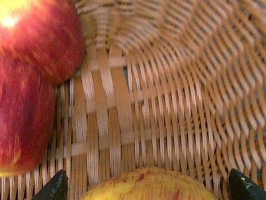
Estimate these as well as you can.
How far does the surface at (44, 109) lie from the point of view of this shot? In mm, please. About 144 mm from the camera.
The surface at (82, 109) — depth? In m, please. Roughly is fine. The surface at (82, 109) sits about 0.19 m away.
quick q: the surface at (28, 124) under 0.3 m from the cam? Yes
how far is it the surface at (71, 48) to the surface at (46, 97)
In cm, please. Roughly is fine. 4 cm
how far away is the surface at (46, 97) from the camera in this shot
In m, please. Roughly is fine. Its depth is about 0.15 m.
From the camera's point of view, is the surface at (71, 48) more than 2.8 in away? Yes
